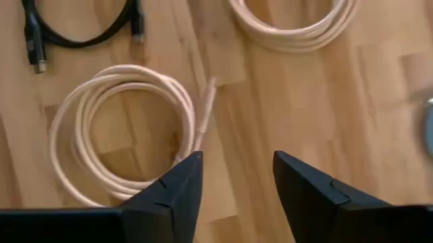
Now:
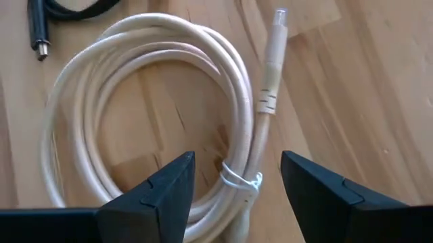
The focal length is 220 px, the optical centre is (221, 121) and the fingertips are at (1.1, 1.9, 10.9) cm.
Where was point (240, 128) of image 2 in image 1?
[187, 137]
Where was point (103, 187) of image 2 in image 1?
[98, 170]
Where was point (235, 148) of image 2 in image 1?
[184, 147]
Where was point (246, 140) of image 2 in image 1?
[190, 144]
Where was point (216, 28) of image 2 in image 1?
[176, 76]
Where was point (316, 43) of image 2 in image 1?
[232, 92]
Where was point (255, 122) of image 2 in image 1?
[194, 136]
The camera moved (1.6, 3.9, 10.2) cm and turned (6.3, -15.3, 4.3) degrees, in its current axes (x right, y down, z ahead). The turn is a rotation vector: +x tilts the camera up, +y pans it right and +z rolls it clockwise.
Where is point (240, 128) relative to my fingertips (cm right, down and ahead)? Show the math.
Match in image 1: (187, 137)
Lens distortion: small
With the camera's turn undone = (187, 137) rotated by (-6.3, 15.3, -4.3) degrees = (248, 162)
Disparity in y = 162 - 128 = 34 px
Pixels from centre = 162 - 121 = 41 px
Depth = (focal length * move down - pixels from centre * move ahead) / disparity = (220 * 3.9 - 41 * 10.2) / 34 = (858 - 418.2) / 34 = 439.8 / 34 = 12.9 cm
Right of the camera = (x - centre x) * depth / focal length = (240 - 221) * 12.9 / 220 = 1.1 cm
Down from the camera = (y - centre y) * depth / focal length = (128 - 121) * 12.9 / 220 = 0.4 cm
Offset = (right, down, depth) - fingertips = (1.1, 0.4, 12.9) - (1.1, 1.9, 10.9) = (0.0, -1.5, 2.0) cm
If I closed now, would that point be between the fingertips? no
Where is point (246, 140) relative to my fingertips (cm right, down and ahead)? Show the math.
Match in image 1: (190, 144)
Lens distortion: small
With the camera's turn undone = (190, 144) rotated by (-6.3, 15.3, -4.3) degrees = (252, 169)
Disparity in y = 169 - 140 = 29 px
Pixels from centre = 169 - 121 = 48 px
Depth = (focal length * move down - pixels from centre * move ahead) / disparity = (220 * 3.9 - 48 * 10.2) / 29 = (858 - 489.6) / 29 = 368.4 / 29 = 12.7 cm
Right of the camera = (x - centre x) * depth / focal length = (246 - 221) * 12.7 / 220 = 1.4 cm
Down from the camera = (y - centre y) * depth / focal length = (140 - 121) * 12.7 / 220 = 1.1 cm
Offset = (right, down, depth) - fingertips = (1.4, 1.1, 12.7) - (1.1, 1.9, 10.9) = (0.3, -0.8, 1.8) cm
If I closed now, would that point be between the fingertips? no
